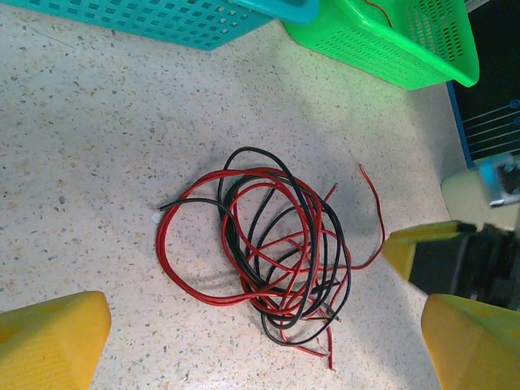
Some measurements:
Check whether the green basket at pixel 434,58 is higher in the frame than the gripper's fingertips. Yes.
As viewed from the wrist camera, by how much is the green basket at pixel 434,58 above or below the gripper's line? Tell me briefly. A correction of 47 millimeters up.
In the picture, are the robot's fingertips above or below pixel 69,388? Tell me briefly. In the picture, the robot's fingertips are above pixel 69,388.
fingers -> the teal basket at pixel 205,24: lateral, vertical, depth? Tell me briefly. The fingertips need to go 48 millimeters to the left, 79 millimeters up and 210 millimeters forward.
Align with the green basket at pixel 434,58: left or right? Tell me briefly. Right, that's it.
